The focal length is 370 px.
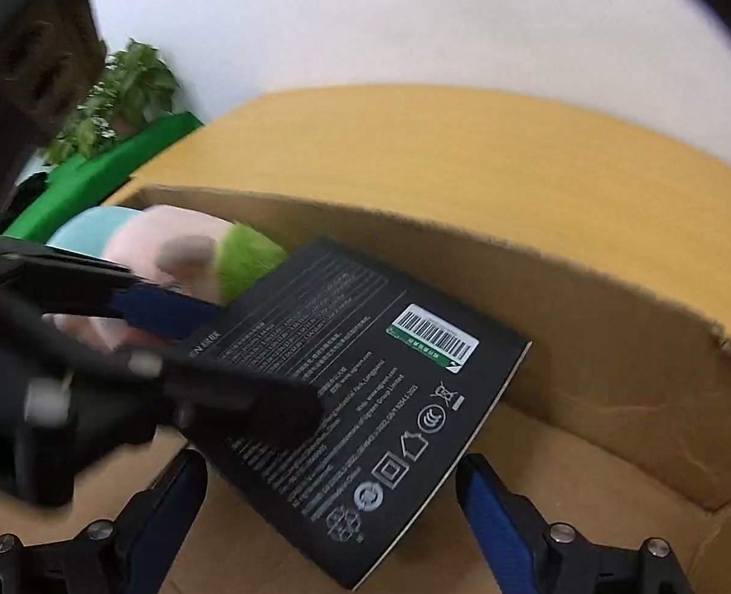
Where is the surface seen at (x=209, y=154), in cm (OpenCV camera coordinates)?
(-24.4, -24.0, 53.4)

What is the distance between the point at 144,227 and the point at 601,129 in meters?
0.535

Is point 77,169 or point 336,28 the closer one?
point 336,28

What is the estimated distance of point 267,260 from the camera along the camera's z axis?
0.172 meters

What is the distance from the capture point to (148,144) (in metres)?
0.913

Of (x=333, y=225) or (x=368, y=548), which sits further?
(x=333, y=225)

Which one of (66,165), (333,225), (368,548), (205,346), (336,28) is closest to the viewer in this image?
(368,548)

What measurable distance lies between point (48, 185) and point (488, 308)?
5.551 feet

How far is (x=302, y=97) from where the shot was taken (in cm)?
66.8

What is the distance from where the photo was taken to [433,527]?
0.133 meters

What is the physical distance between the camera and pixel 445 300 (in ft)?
0.480

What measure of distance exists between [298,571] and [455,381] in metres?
0.107

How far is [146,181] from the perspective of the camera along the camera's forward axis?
0.532 meters

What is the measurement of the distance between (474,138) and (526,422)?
34.2 centimetres

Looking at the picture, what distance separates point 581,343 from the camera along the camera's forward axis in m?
0.123

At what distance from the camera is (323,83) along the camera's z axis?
710 millimetres

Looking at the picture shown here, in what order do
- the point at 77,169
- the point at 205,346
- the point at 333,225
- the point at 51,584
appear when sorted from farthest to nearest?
the point at 77,169 > the point at 333,225 > the point at 205,346 > the point at 51,584

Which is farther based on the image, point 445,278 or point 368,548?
point 445,278

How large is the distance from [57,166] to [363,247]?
206.7cm

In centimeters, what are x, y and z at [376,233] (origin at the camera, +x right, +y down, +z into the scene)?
(0.5, -2.8, 16.0)

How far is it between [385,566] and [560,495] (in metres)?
0.083

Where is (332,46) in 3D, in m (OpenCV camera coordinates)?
(-0.051, -0.512, 0.628)

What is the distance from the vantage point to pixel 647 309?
0.328 feet
